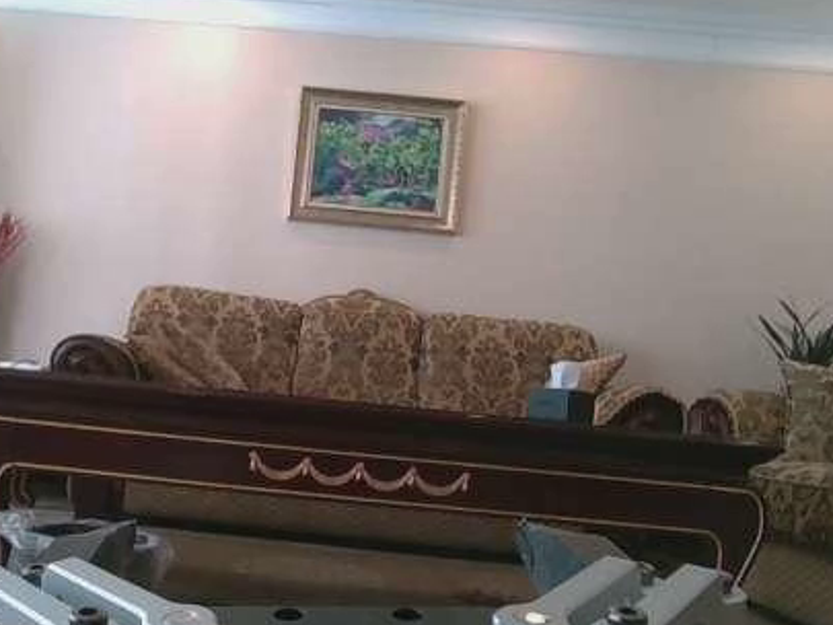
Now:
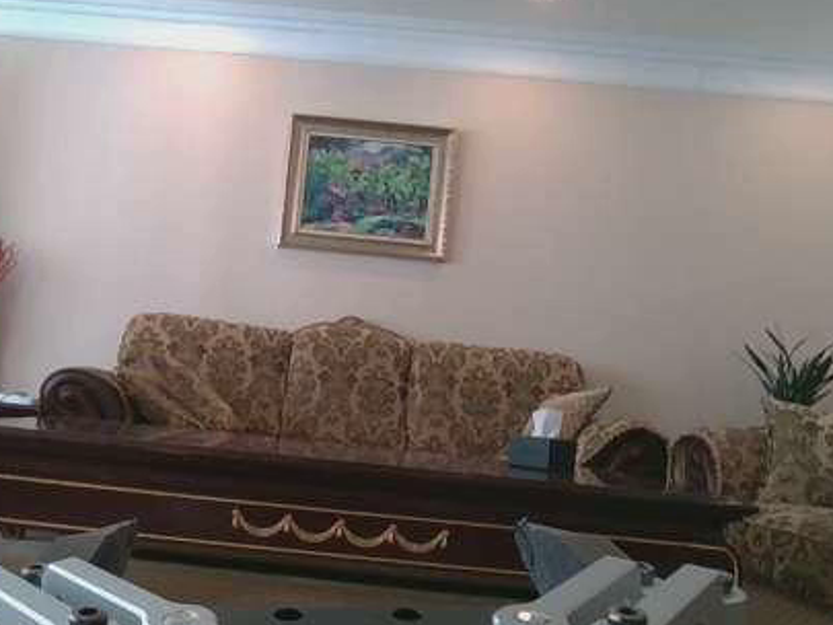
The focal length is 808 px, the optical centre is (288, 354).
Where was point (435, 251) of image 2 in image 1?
[445, 224]
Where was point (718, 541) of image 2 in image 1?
[743, 486]
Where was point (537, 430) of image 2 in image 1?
[556, 382]
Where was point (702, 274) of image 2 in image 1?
[715, 246]
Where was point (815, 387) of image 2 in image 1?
[830, 357]
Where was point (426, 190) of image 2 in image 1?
[437, 162]
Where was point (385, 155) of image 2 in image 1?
[395, 127]
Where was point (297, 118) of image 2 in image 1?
[306, 90]
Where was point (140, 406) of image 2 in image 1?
[152, 372]
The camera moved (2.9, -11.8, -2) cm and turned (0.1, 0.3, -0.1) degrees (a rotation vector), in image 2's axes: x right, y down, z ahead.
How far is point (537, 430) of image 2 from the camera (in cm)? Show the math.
Match in image 1: (556, 382)
Lens distortion: small
Corrected for the turn = (556, 382) rotated by (-0.1, -0.3, 0.1) degrees = (551, 384)
Parallax in y = 384 - 430 = -46 px
Pixels from centre = 384 - 354 = 30 px
Depth = (focal length · move down - pixels from centre · move ahead) / parallax = (808 · (-11.8) - 30 · (-2)) / (-46) = (-9534.4 - (-60)) / (-46) = -9474.4 / (-46) = 206.0 cm
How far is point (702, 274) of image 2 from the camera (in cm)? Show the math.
Match in image 1: (715, 246)
Lens distortion: small
Corrected for the turn = (715, 246) rotated by (-0.1, -0.3, 0.1) degrees = (710, 248)
Parallax in y = 248 - 274 = -26 px
Pixels from centre = 248 - 354 = -106 px
Depth = (focal length · move down - pixels from centre · move ahead) / parallax = (808 · (-11.8) - (-106) · (-2)) / (-26) = (-9534.4 - 212) / (-26) = -9746.4 / (-26) = 374.9 cm
